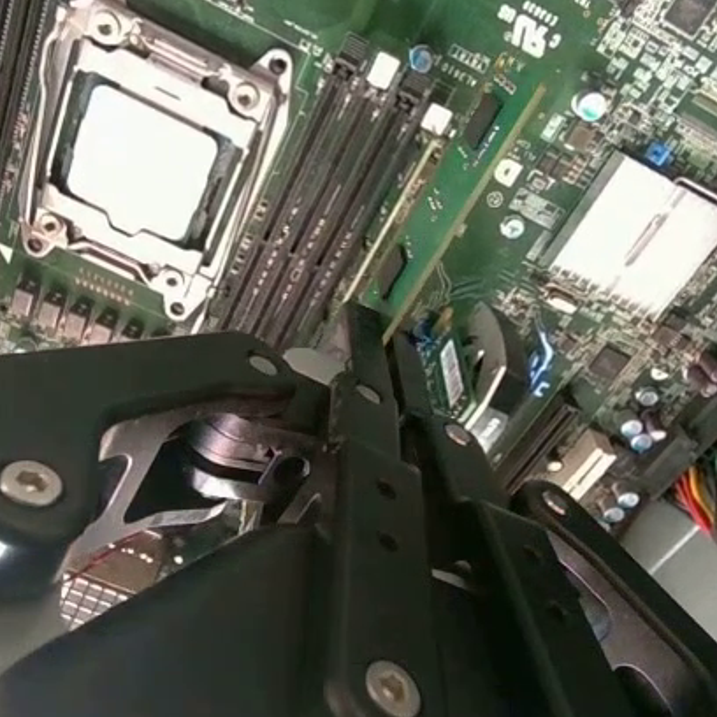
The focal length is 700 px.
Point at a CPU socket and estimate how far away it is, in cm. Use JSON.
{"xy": [157, 136], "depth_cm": 22.4}
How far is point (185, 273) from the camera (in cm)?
25.1
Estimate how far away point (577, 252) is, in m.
0.228
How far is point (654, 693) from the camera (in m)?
0.099
